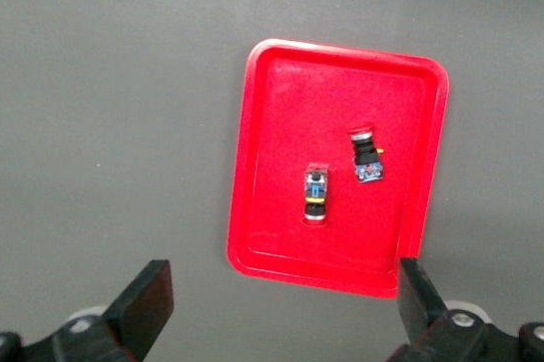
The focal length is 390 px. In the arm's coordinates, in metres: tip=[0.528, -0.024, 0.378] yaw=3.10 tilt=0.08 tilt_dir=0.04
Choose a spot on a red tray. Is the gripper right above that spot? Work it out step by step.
Red tray: at (277, 144)
Where the gripper would land: (324, 156)
Error right in the image ~ -0.065 m
Error up in the image ~ 0.017 m
Image right, in the arm's axes = (cos(yaw), sin(yaw)) = (cos(3.10), sin(3.10)) = (-0.999, 0.042)
Image up, in the arm's axes = (-sin(yaw), cos(yaw)) = (-0.042, -0.999)
Move = error right * image right + error up * image up = -0.065 * (-0.999, 0.042) + 0.017 * (-0.042, -0.999) = (0.064, -0.020) m
Target = tip + move = (0.528, -0.024) + (0.064, -0.020) = (0.592, -0.044) m
Distance to move = sqrt(0.064**2 + (-0.020)**2) = 0.067 m
Lined up (within 0.02 m)? 0.067 >= 0.02, so no
